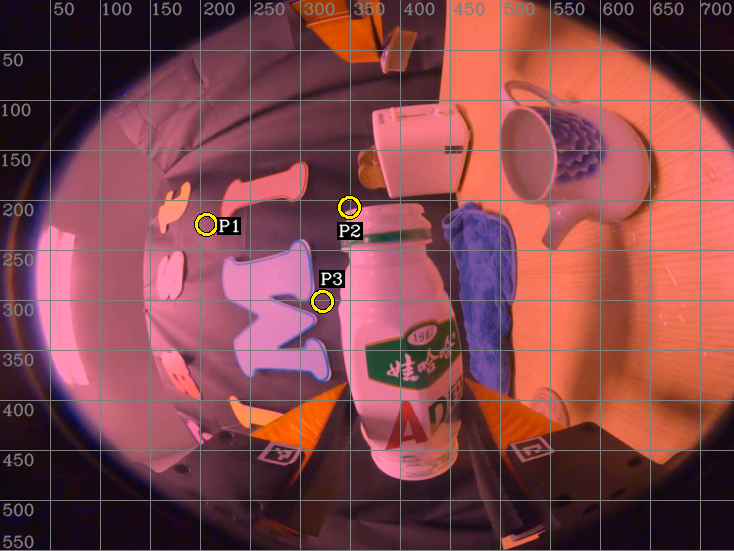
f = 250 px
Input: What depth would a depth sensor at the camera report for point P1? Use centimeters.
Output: 74.5 cm
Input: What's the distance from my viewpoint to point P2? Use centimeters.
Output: 59.6 cm
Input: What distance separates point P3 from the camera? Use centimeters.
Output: 60.4 cm
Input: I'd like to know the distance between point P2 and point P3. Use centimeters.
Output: 27.6 cm
